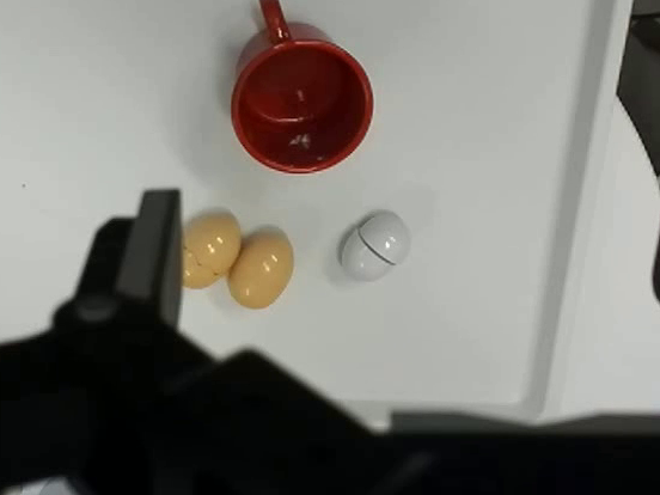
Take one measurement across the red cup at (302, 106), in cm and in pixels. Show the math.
Real size ≈ 9.8 cm
Edges: (240, 57), (354, 148)
Size in pixels = sqrt((354 - 240)^2 + (148 - 57)^2) = 146 px
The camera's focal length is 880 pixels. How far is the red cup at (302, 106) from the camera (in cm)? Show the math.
Distance = focal length * real size / size in pixels = 880 * 9.8 / 146 = 59.1 cm
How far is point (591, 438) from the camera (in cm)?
9.7
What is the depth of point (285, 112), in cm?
63.8
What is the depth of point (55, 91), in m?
0.643
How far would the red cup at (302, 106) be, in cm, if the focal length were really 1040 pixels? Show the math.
Distance = focal length * real size / size in pixels = 1040 * 9.8 / 146 = 69.8 cm
